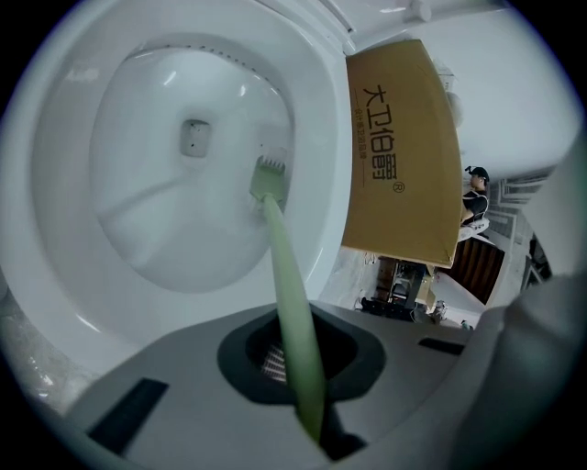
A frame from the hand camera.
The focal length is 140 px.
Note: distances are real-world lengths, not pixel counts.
distance from the spot at (324, 165) to the spot at (270, 137): 17.0cm.
depth gap the spot at (231, 117) vs the spot at (304, 360): 16.7cm.
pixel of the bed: Not in view.
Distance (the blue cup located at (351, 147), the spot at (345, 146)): Not in this picture.
the pale green toilet brush handle located at (292, 302) camera distance: 8.8cm.
depth reading for the box located at (404, 155): 32.1cm.
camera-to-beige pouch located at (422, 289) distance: Not in this picture.
